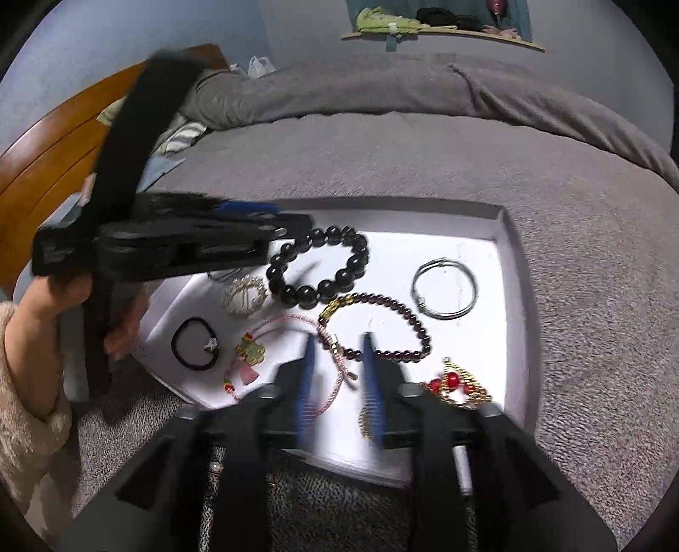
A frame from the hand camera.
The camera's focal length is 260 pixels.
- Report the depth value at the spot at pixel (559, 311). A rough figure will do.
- about 13 centimetres
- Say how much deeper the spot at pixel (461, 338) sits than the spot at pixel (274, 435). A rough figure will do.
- about 8 centimetres
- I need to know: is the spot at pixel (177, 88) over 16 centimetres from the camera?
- no
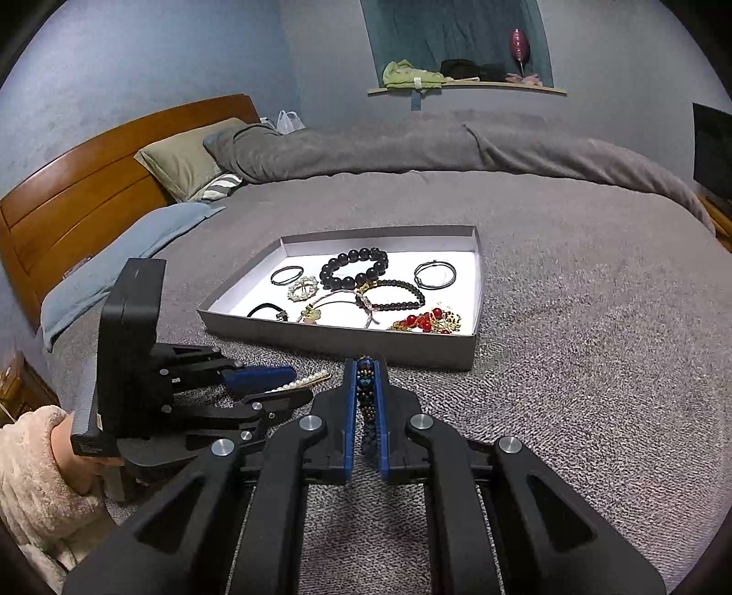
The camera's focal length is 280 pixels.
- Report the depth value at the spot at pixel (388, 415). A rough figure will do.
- about 8 centimetres
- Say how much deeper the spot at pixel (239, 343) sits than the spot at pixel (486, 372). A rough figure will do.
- about 9 centimetres
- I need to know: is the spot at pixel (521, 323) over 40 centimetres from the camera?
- no
